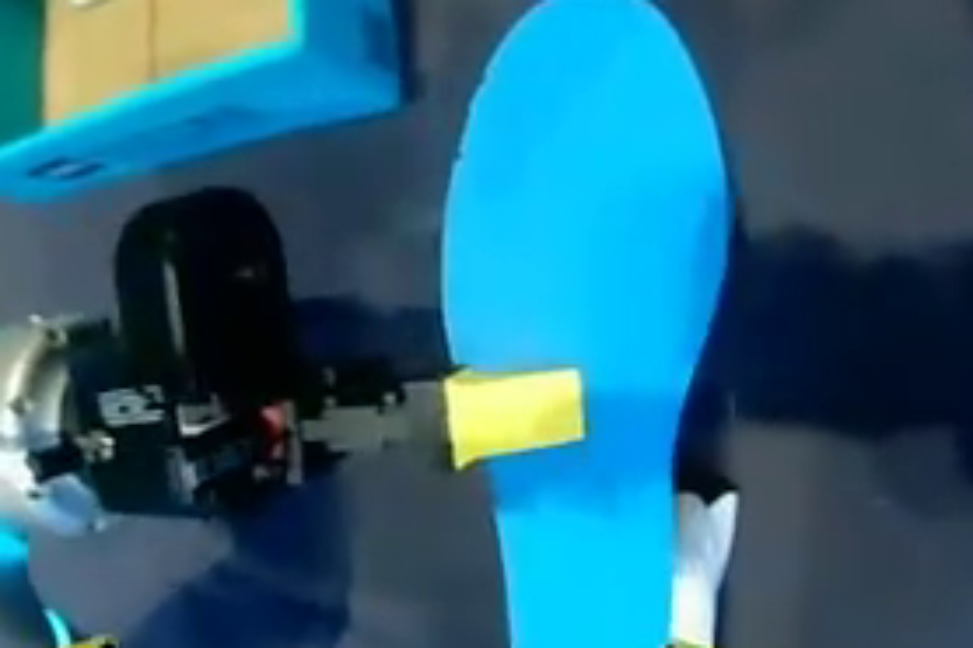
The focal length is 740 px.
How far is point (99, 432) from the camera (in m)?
0.250
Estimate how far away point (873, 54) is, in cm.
35.2
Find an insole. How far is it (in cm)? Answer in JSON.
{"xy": [589, 208], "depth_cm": 21.2}
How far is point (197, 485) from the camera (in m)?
0.200
